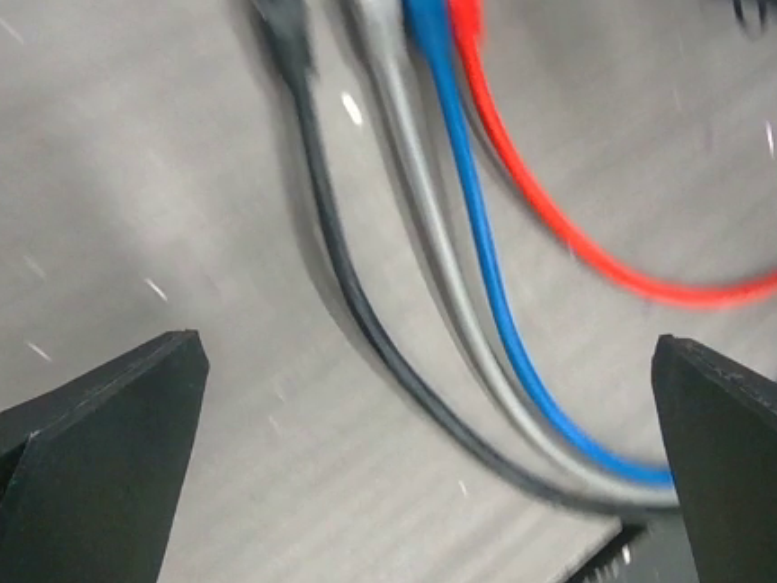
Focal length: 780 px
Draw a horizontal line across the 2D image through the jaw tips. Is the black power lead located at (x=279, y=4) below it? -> No
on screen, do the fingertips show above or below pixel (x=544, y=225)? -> Below
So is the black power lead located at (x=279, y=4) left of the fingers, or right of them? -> Left
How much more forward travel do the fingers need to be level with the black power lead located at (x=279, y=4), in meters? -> 0.127 meters
